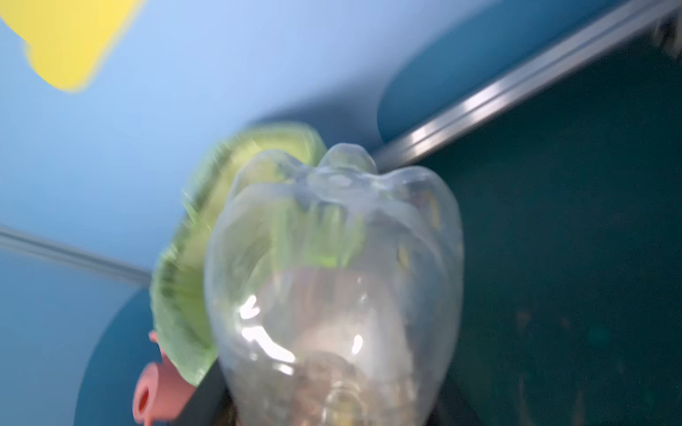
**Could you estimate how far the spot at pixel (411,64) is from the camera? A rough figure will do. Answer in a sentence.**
Its depth is about 433 millimeters.

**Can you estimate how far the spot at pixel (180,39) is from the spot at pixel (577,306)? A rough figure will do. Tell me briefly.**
~571 millimeters

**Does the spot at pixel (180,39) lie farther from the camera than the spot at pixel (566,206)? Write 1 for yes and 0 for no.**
0

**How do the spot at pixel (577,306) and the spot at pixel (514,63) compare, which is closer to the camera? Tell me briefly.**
Should be the spot at pixel (577,306).

